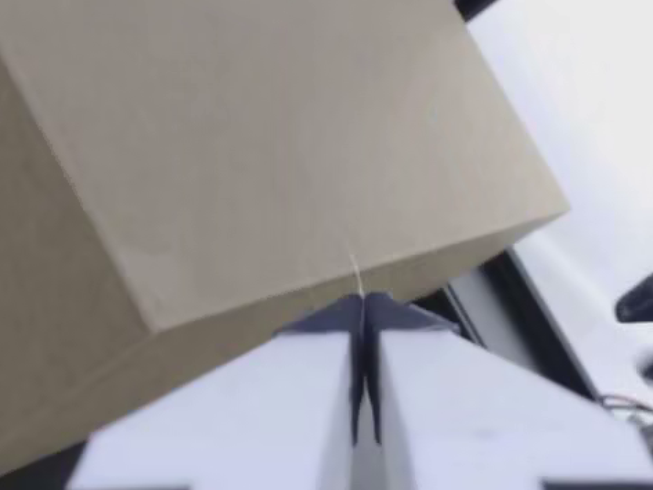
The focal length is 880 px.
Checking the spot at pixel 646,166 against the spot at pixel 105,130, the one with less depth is the spot at pixel 105,130.
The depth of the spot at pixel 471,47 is 53.1 centimetres.
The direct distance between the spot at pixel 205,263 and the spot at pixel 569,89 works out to 58.9 centimetres.
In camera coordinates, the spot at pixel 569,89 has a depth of 74.1 centimetres.
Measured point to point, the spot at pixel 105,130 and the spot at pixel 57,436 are 10.5 centimetres apart.
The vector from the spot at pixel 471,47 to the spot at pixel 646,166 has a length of 29.5 centimetres.
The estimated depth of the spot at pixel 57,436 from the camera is 27.0 centimetres.
